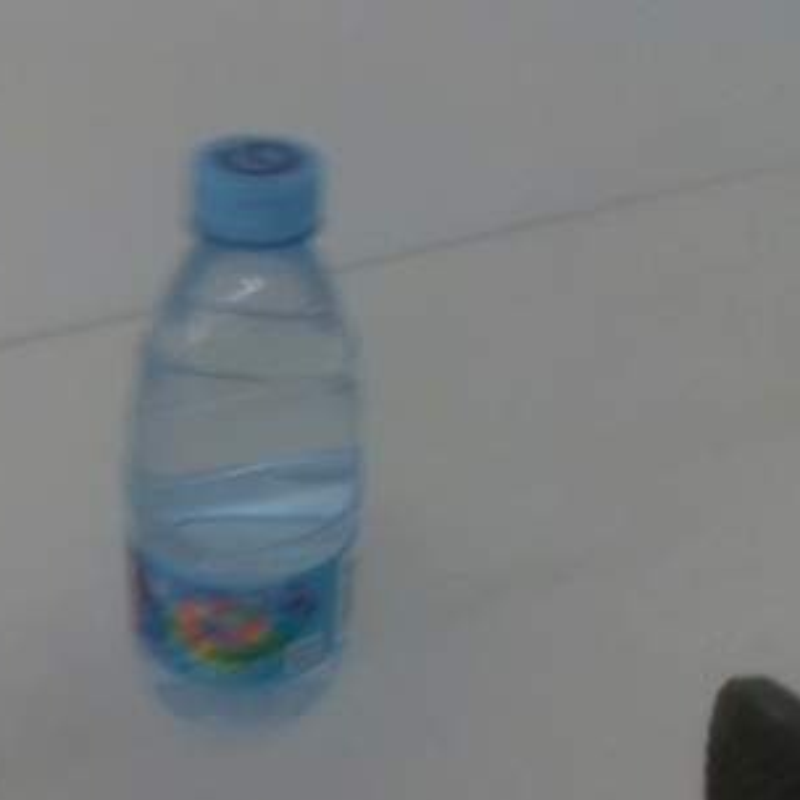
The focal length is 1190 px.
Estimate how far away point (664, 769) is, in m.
0.362
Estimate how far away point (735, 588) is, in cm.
42.4
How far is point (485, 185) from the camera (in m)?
0.611
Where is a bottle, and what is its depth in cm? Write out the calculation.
Pixel: (243, 469)
Opposite edges: (130, 428), (359, 428)
Span in the image = 359 - 130 = 229 px
Real span ~ 5.9 cm
Depth = focal length * real span / span in the image = 1190 * 5.9 / 229 = 30.7 cm
